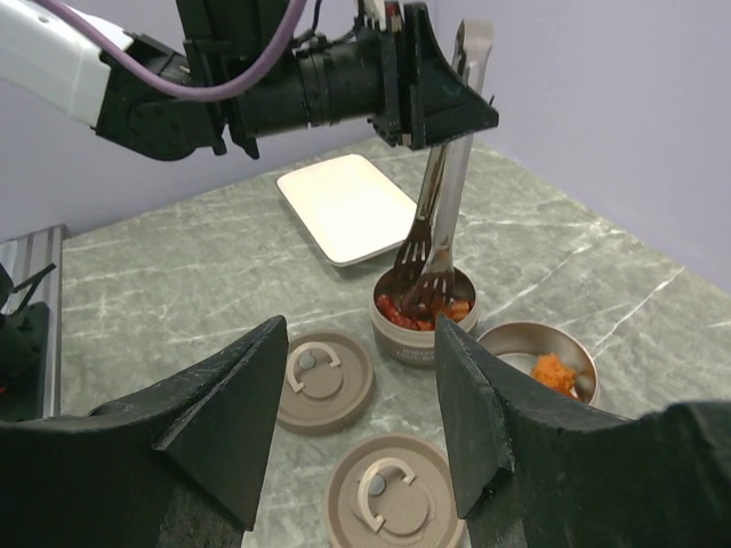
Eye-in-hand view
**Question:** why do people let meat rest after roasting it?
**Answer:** resting lets the juices settle back into the meat so less runs out when it's cut.

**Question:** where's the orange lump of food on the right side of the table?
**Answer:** it's in a round bowl with no lid on.

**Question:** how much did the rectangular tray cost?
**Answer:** can't tell from a photo

**Question:** Estimate the distance between the camera and the spot at pixel (551,175). Give it in centimeters.
**Answer:** around 69.4 centimeters

**Question:** Is the white rectangular plate at (347,203) or is the spot at pixel (448,330) the farther one from the camera?
**Answer:** the white rectangular plate at (347,203)

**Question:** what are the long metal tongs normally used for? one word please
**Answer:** gripping

**Question:** How far into the scene is the spot at pixel (616,77), counting from the camera? Give it in centimeters.
**Answer:** around 54.1 centimeters

